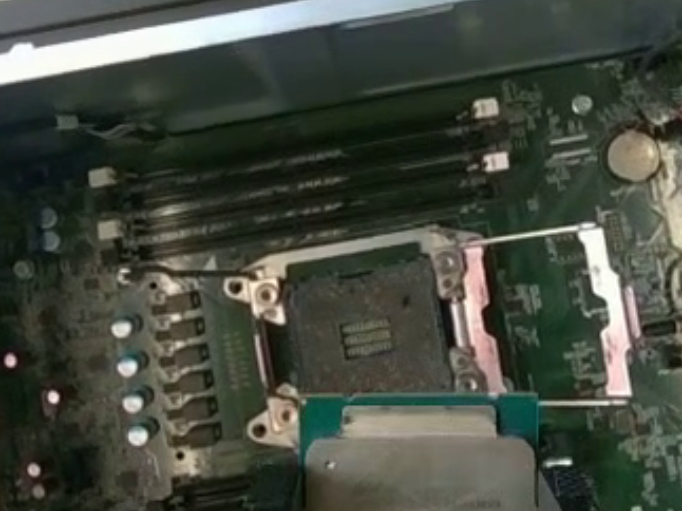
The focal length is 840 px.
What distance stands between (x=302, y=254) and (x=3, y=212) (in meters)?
0.120

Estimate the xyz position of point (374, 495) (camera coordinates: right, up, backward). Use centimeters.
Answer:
(0.6, -4.5, -16.2)

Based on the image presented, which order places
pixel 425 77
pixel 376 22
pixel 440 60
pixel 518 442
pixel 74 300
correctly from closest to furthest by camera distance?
1. pixel 518 442
2. pixel 376 22
3. pixel 440 60
4. pixel 425 77
5. pixel 74 300

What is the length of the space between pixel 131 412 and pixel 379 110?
149mm

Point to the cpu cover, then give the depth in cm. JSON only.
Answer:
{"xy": [543, 309], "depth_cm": 32.5}

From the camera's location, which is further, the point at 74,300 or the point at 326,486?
the point at 74,300

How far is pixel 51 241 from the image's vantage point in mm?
326

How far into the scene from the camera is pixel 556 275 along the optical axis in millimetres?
324

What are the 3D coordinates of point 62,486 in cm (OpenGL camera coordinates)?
(-10.7, -8.8, -33.3)

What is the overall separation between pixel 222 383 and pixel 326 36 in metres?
0.155

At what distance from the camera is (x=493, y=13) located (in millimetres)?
233

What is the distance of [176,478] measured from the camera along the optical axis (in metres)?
0.332

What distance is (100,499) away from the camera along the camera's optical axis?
13.15 inches

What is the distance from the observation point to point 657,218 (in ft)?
1.056

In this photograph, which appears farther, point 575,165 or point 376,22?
point 575,165

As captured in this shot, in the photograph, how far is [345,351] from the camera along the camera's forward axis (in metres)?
0.326

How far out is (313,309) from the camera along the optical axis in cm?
32.7

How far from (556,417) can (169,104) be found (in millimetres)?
186
